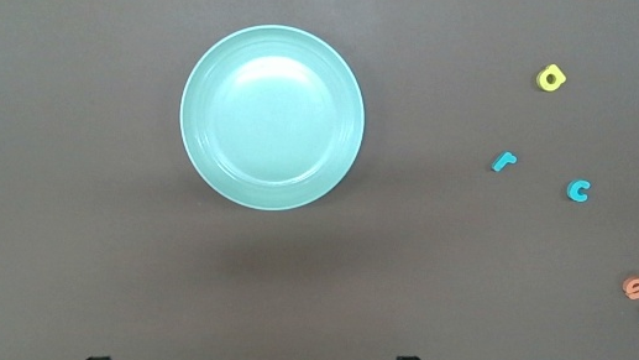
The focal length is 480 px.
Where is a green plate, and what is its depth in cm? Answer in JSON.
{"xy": [272, 107], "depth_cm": 53.2}
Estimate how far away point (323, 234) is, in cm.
56.5
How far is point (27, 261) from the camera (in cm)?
57.7
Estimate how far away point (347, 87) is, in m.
0.511
